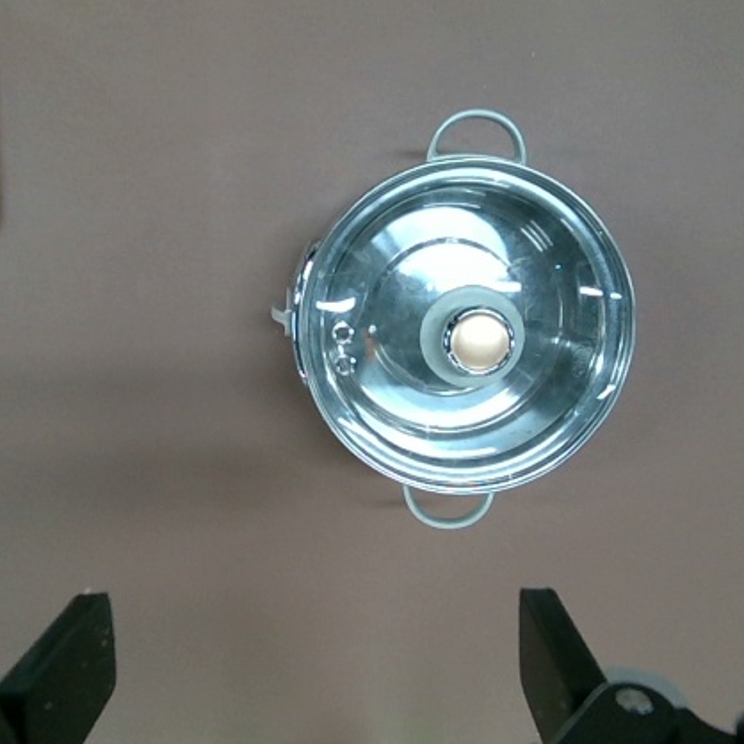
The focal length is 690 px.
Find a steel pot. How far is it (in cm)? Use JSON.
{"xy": [465, 339], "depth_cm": 43.7}
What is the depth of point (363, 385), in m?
0.573
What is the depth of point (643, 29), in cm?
58.7
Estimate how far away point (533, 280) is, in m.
0.567
